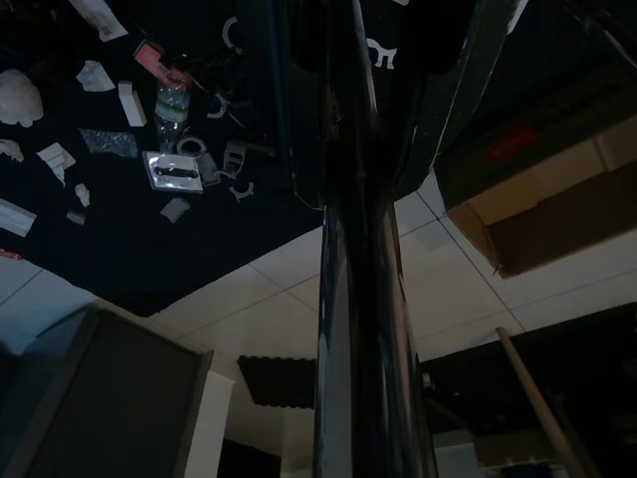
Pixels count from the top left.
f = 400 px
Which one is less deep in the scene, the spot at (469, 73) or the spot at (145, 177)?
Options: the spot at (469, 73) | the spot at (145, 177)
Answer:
the spot at (469, 73)
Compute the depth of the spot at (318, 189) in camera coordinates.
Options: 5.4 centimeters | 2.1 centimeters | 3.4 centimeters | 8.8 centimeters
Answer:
8.8 centimeters
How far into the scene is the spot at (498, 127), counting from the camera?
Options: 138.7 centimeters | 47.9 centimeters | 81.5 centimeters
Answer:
81.5 centimeters
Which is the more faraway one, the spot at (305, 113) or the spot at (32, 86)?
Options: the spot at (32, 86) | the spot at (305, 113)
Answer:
the spot at (32, 86)
